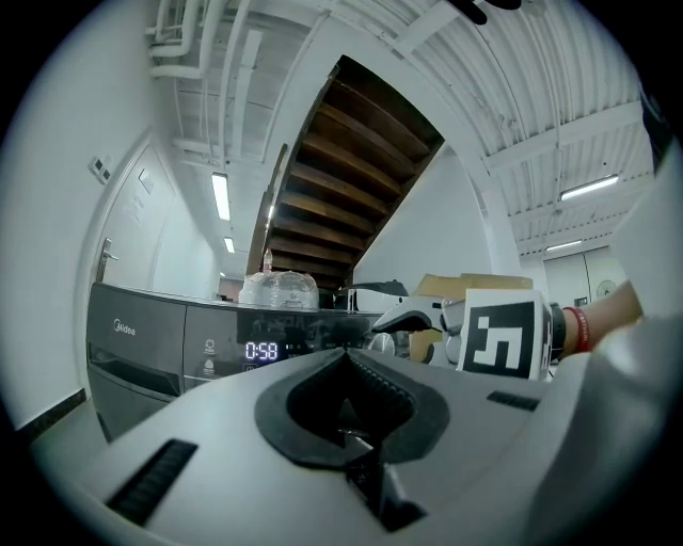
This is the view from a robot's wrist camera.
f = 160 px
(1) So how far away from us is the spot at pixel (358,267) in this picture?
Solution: 230.8 cm
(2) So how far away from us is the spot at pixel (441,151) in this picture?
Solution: 134.9 cm
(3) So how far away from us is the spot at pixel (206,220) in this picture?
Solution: 254.5 cm
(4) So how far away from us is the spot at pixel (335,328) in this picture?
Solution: 22.7 cm
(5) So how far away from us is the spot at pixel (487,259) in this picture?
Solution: 99.9 cm
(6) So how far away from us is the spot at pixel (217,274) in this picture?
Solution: 359.9 cm
